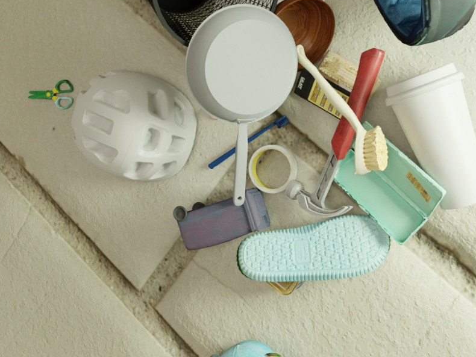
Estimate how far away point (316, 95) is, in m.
1.010
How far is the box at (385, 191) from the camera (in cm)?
95.7
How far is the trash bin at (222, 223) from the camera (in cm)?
106.8
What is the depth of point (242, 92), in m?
0.915
